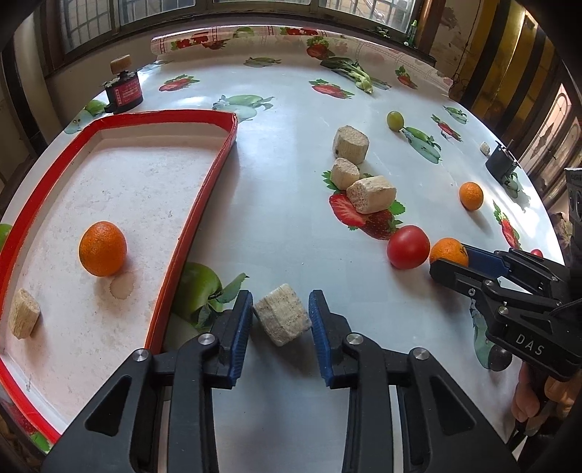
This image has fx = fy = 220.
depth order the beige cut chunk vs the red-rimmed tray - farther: the red-rimmed tray
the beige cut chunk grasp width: 23 mm
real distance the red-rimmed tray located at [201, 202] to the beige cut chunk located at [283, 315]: 86 mm
